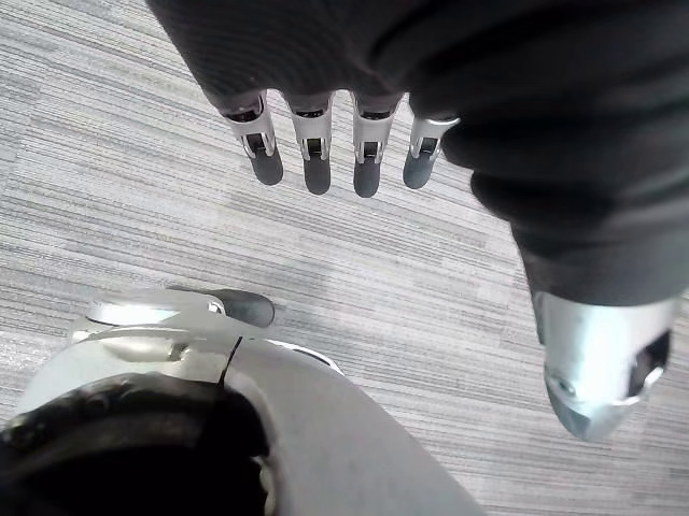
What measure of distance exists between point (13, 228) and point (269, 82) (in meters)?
0.603

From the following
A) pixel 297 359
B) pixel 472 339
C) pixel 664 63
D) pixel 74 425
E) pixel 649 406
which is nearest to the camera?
pixel 664 63

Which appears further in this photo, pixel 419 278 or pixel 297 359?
pixel 419 278

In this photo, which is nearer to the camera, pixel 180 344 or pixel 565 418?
pixel 565 418

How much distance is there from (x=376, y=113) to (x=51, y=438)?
0.143 metres

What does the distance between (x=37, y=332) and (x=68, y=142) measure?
0.929 ft

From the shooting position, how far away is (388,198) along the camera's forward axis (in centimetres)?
61.4

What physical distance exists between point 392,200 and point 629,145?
579 millimetres

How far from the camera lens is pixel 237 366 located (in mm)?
120

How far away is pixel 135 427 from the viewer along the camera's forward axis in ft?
0.320

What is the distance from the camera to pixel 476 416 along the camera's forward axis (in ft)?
2.160

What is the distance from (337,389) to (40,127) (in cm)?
62.8

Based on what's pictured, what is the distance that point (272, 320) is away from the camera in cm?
55.5

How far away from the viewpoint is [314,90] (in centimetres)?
8.6

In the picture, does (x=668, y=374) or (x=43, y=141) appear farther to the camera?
(x=668, y=374)

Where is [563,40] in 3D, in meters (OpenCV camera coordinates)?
(0.028, -0.031, 0.045)

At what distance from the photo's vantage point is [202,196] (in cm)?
52.7

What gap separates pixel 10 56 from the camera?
1.520 feet

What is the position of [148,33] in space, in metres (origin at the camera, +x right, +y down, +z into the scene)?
(-0.324, -0.364, 0.510)

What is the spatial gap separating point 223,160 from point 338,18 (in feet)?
1.761

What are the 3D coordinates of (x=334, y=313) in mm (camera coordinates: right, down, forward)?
(-37, 83, 584)

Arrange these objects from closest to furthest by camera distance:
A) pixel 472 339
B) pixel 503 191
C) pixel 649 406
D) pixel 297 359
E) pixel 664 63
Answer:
pixel 664 63 → pixel 503 191 → pixel 297 359 → pixel 472 339 → pixel 649 406

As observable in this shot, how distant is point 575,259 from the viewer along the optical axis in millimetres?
65
